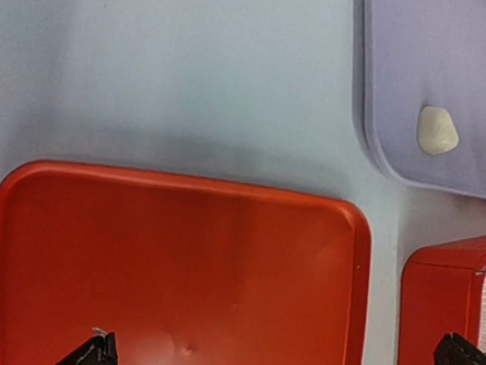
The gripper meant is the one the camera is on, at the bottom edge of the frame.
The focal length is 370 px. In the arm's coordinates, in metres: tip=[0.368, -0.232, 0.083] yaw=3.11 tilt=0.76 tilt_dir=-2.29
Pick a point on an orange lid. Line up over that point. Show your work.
Orange lid: pixel (177, 277)
Where the gripper would land: (188, 305)
Offset right in the image: about -0.004 m
Offset up in the image: about 0.014 m
Image right, in the arm's axes = (cos(yaw), sin(yaw)) = (cos(3.11), sin(3.11)) = (-1.000, 0.032)
Image up, in the arm's axes = (-sin(yaw), cos(yaw)) = (-0.032, -1.000)
Move = offset right * image right + offset up * image up = -0.004 * (-1.000, 0.032) + 0.014 * (-0.032, -1.000) = (0.004, -0.014) m
Goal = tip + move = (0.368, -0.232) + (0.004, -0.014) = (0.372, -0.246) m
Length of the move = sqrt(0.004^2 + (-0.014)^2) = 0.015 m
Lined up before the move (within 0.02 m)? 0.015 < 0.02, so yes
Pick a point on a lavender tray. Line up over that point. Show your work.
Lavender tray: pixel (461, 47)
Where the gripper would land: (188, 305)
Offset right in the image: about 0.222 m
Offset up in the image: about 0.181 m
Image right, in the arm's axes = (cos(yaw), sin(yaw)) = (cos(3.11), sin(3.11)) = (-1.000, 0.032)
Image up, in the arm's axes = (-sin(yaw), cos(yaw)) = (-0.032, -1.000)
Move = offset right * image right + offset up * image up = 0.222 * (-1.000, 0.032) + 0.181 * (-0.032, -1.000) = (-0.228, -0.174) m
Goal = tip + move = (0.368, -0.232) + (-0.228, -0.174) = (0.140, -0.406) m
Length of the move = sqrt((-0.228)^2 + (-0.174)^2) = 0.287 m
Lined up before the move (within 0.02 m)? 0.287 >= 0.02, so no
